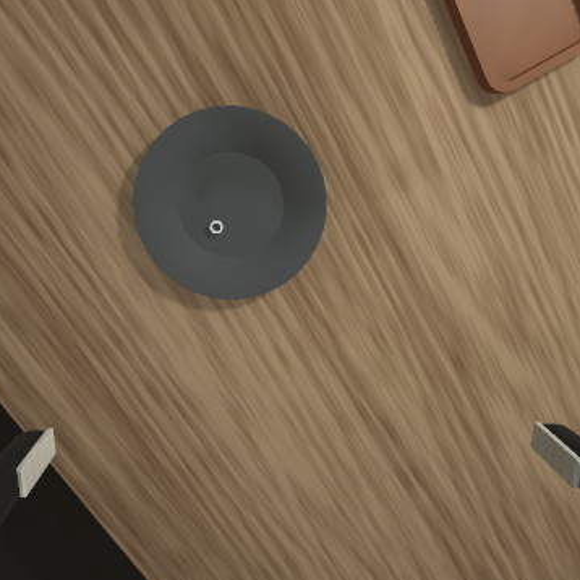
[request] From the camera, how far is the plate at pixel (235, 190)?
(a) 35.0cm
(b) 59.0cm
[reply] (a)
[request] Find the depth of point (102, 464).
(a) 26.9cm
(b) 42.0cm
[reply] (b)
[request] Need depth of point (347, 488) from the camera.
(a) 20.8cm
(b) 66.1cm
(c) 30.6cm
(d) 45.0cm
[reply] (d)
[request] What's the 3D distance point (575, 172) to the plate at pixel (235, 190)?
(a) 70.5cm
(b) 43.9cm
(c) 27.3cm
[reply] (c)
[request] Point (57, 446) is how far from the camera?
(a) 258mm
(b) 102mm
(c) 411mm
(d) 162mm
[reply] (c)
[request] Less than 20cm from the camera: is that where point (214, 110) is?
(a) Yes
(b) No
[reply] (b)
